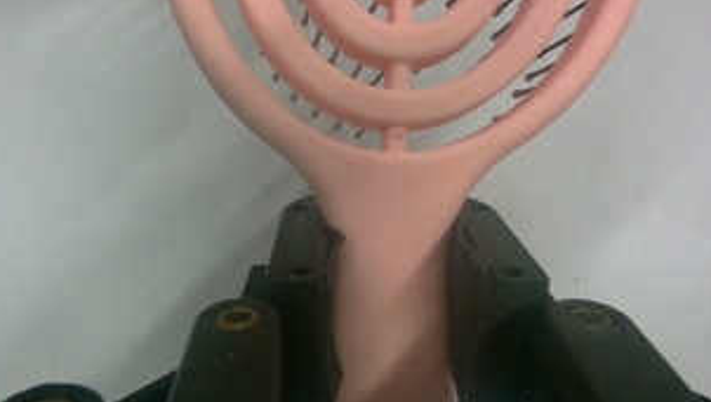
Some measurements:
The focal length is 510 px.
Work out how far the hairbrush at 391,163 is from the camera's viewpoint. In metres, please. 0.074 metres
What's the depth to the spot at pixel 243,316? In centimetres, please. 6.8 centimetres
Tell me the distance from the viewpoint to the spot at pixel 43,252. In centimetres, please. 15.0 centimetres
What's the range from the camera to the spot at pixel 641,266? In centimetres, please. 14.3 centimetres
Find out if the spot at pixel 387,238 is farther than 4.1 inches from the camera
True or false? false
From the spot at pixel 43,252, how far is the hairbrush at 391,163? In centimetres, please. 12.7 centimetres
